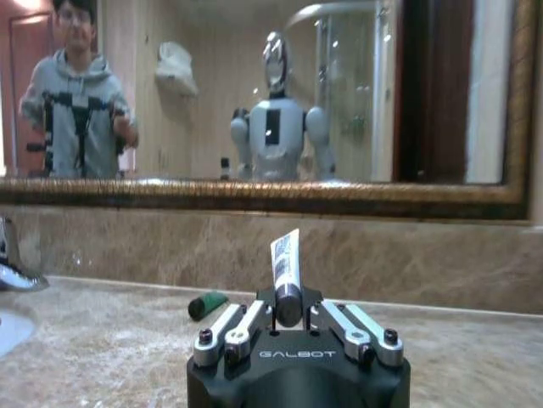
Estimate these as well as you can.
How much more depth does point (327, 53) have than point (450, 225) (inches)? Just the number. -> 68.6
Tell me the distance from the viewpoint to point (237, 23). Give it in inches. Just the number. -> 117.0
Can you tell how far point (480, 321) is from the camera (inches)? Just the number. -> 19.0
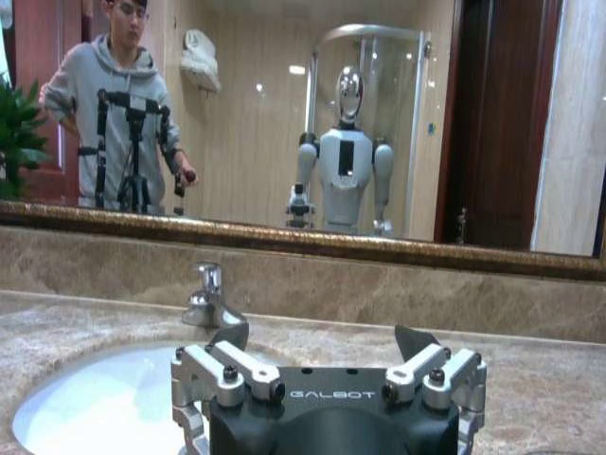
How much more depth does point (232, 102) have than point (454, 280) (inches)? Just the number. -> 105.3
Tell me the distance from the viewpoint to point (367, 147). Give it in inches. Just the number. -> 29.3
Can you tell how far point (384, 308) is from the camera (inches)? Just the number. -> 14.4
